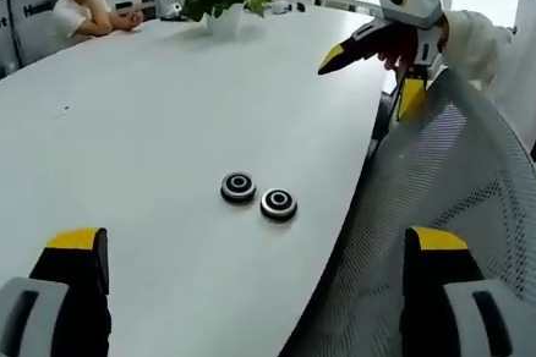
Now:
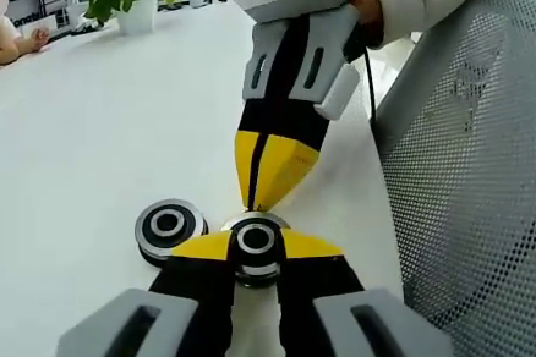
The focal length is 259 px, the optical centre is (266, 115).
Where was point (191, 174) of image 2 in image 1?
[253, 161]
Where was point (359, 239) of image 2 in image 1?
[325, 213]
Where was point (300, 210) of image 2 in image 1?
[303, 192]
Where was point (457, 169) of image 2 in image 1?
[394, 196]
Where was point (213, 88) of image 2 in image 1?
[277, 107]
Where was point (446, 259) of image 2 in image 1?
[367, 241]
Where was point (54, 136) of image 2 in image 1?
[164, 118]
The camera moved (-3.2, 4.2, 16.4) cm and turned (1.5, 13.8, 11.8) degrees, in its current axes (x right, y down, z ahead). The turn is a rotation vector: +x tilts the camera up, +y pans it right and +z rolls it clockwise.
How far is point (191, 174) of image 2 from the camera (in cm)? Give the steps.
In image 1: (253, 161)
Lens distortion: small
With the camera's turn undone = (253, 161) rotated by (-1.5, -13.8, -11.8) degrees = (200, 178)
Shift in x = 200 − 191 = 9 px, too small to triangulate
Depth ≈ 19.3 cm
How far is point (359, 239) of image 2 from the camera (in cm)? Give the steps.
In image 1: (325, 213)
Lens distortion: too large to triangulate
Depth ≈ 14.0 cm
